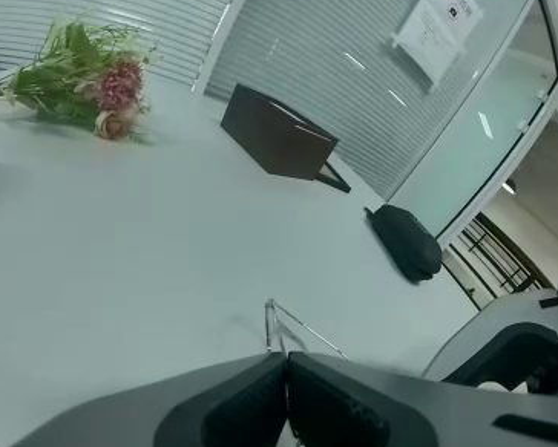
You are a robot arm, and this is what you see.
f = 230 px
**What's the range from the camera to point (209, 283)?
A. 0.156 m
B. 0.251 m
C. 0.404 m
D. 0.649 m**
A. 0.156 m

**Tell me the distance from the camera to point (351, 166).
A. 1.059 m
B. 1.520 m**
A. 1.059 m

**I need to know which of point (71, 262) and point (295, 204) is farther from the camera.
A. point (295, 204)
B. point (71, 262)**
A. point (295, 204)

**What distance separates point (192, 277) from the camera?
A. 0.086 m
B. 0.153 m
C. 0.273 m**
B. 0.153 m

**Is it point (265, 190) or point (250, 250) that's closer to the camera?
A. point (265, 190)
B. point (250, 250)**
B. point (250, 250)

**If you stretched a string from point (351, 166) straight to point (250, 250), how long would it be?
A. 0.497 m
B. 0.977 m
C. 0.128 m
D. 0.252 m**
B. 0.977 m

